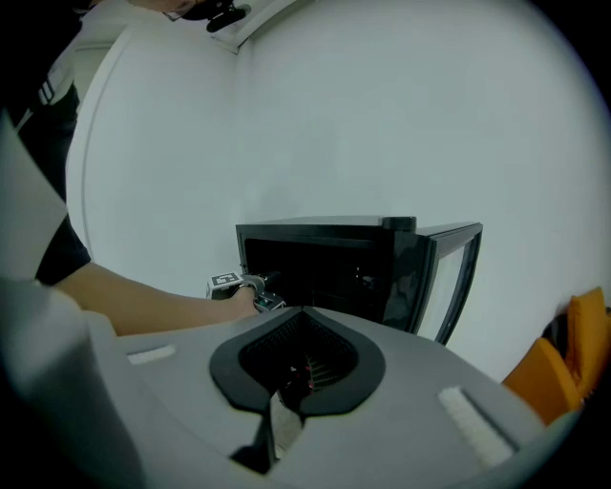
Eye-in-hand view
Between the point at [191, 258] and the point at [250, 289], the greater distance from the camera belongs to the point at [191, 258].
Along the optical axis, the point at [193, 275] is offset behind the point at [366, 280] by 19.1 inches.
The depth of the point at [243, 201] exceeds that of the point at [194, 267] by 6.7 inches.
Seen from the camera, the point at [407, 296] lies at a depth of 5.6 inches.
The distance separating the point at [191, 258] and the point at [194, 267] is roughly 2.4 inches.
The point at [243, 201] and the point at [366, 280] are 36.0 inches apart.
